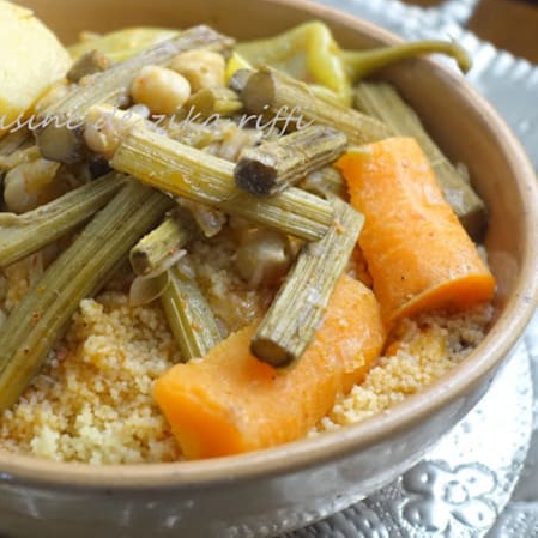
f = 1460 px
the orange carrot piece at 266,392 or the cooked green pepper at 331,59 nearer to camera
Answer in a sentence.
Between the cooked green pepper at 331,59 and the orange carrot piece at 266,392, the nearer to the camera turns out to be the orange carrot piece.
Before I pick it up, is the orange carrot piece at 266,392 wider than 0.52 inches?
yes
